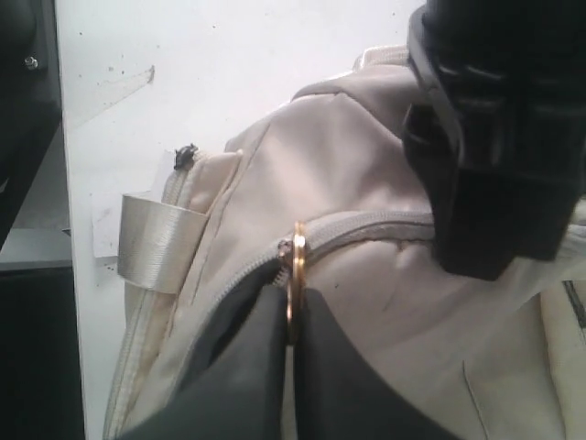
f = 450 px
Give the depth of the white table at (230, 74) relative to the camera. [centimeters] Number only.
39.4

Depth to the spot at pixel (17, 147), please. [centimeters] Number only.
36.0

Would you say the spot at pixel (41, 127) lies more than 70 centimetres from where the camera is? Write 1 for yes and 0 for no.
0

